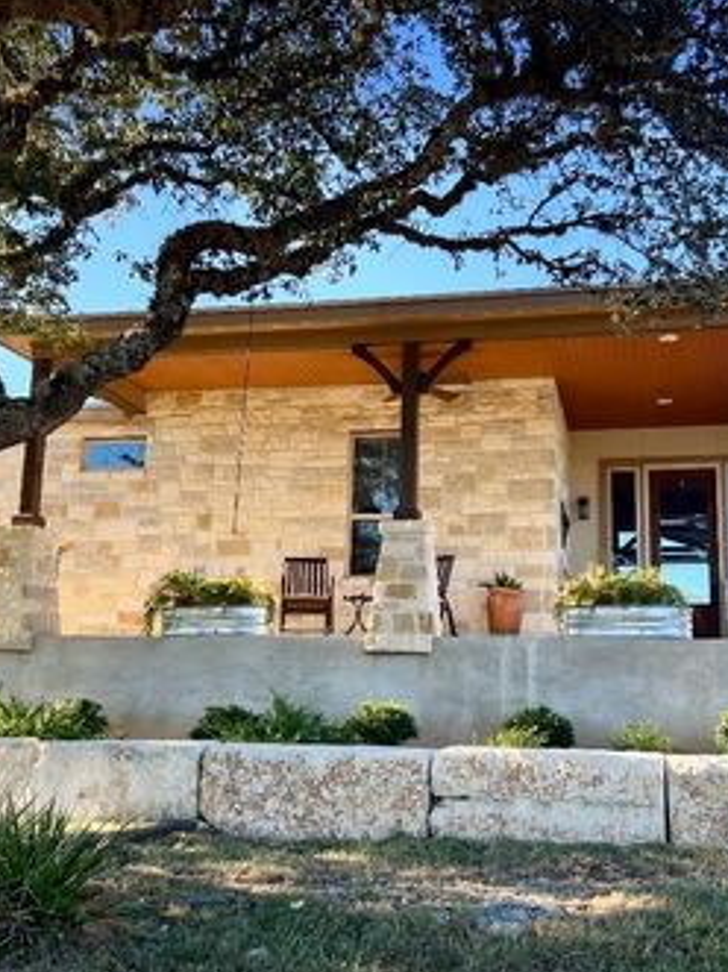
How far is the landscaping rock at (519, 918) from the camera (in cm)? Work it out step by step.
Edge pixels: (477, 918), (550, 918)
Real size ≈ 32.7 cm
Size in the image = 550 - 477 = 73 px
Focal length ≈ 1060 px
Depth = focal length · real size / size in the image = 1060 · 32.7 / 73 = 474.8 cm
